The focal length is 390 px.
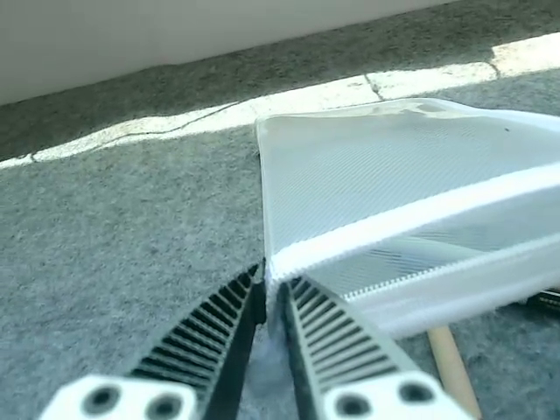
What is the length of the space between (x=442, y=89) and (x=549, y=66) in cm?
8.4

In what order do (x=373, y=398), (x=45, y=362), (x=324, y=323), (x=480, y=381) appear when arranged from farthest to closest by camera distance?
(x=45, y=362) → (x=480, y=381) → (x=324, y=323) → (x=373, y=398)

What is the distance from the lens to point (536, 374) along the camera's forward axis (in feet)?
0.563

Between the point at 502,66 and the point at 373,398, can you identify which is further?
the point at 502,66

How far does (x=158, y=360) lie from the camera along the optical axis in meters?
0.085

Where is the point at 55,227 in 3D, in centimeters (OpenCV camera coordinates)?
(-16.6, 1.4, 29.5)

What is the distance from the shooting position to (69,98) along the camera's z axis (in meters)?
0.430

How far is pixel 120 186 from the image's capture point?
0.312m

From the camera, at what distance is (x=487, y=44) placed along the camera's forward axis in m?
0.343

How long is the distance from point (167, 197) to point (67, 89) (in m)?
0.249

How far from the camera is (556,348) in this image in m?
0.177

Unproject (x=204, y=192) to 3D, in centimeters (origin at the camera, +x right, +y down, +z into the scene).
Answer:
(-5.5, -1.2, 28.9)

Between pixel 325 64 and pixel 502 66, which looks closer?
pixel 502 66

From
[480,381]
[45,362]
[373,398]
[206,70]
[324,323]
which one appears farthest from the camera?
[206,70]

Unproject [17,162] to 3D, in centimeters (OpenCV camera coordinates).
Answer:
(-24.1, -4.3, 36.5)

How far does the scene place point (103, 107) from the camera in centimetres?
40.0

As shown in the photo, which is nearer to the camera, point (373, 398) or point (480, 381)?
point (373, 398)

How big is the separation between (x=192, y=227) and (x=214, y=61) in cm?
22.5

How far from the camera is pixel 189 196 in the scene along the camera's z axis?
11.42 inches

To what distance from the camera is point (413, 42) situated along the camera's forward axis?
0.368m

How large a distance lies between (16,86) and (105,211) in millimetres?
255

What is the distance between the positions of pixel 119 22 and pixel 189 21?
0.231 feet

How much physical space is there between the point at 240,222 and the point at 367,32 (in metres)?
0.254
